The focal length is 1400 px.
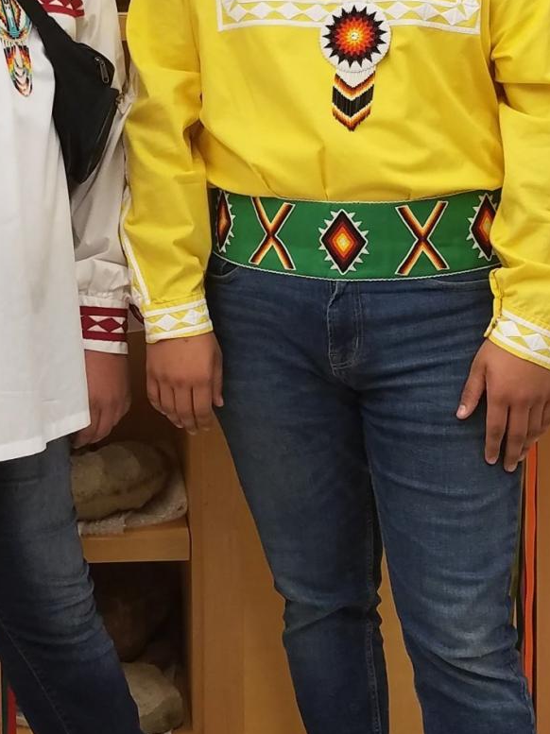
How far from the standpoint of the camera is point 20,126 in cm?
155

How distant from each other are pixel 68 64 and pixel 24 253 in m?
0.23

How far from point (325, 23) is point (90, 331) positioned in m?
0.48

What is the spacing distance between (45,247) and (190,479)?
2.07ft

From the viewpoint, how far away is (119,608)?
2.29 m

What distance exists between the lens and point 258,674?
218cm

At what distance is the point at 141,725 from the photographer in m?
2.07

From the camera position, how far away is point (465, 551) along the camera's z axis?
1.62 metres

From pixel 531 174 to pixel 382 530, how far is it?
18.8 inches

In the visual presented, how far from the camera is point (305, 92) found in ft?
5.14

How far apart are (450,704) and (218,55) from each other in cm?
80

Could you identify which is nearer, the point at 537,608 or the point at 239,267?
the point at 239,267

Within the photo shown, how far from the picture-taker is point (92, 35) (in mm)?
1707

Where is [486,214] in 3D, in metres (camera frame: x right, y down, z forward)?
(0.24, -0.18, 1.62)

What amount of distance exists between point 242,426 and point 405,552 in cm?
24

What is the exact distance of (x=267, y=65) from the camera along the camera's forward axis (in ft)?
5.21

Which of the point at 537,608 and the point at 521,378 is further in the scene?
the point at 537,608

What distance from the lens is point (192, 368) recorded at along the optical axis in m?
1.67

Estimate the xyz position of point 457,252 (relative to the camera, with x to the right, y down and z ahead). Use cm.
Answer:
(21, -13, 161)

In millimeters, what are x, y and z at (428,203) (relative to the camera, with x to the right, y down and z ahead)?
(173, -185, 1590)
